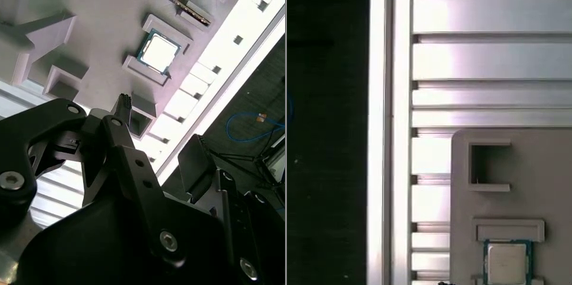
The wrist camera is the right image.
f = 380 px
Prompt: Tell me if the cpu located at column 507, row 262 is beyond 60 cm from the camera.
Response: no

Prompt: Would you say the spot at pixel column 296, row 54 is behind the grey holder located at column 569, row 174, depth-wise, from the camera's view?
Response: yes

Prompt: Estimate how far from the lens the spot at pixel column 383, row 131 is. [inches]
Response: Roughly 12.9 in.

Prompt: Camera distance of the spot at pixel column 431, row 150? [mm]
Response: Roughly 321 mm from the viewpoint.

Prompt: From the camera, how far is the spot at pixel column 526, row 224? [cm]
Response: Depth: 28.5 cm.

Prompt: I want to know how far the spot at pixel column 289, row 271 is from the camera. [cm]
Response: About 124.1 cm from the camera.

